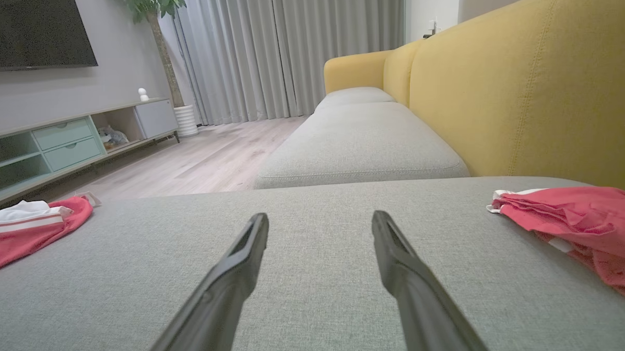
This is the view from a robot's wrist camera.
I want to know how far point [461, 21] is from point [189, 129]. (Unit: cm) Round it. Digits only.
297

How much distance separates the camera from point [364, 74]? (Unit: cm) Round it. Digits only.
267

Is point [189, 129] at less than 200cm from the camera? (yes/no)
No.

